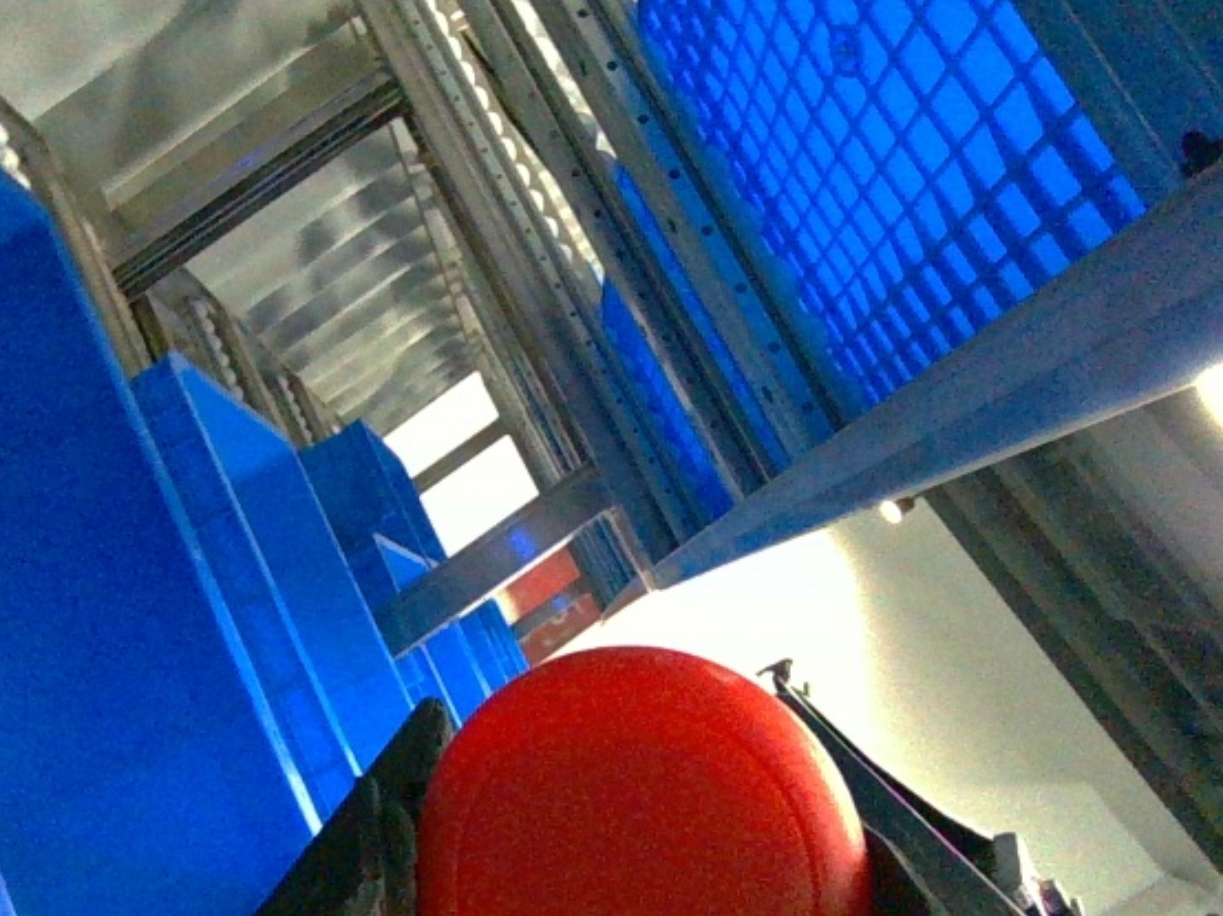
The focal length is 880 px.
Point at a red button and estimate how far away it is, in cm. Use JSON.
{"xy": [645, 848], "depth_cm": 7.0}
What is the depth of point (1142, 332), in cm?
14.0
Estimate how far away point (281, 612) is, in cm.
57.7
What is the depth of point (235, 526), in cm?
57.8
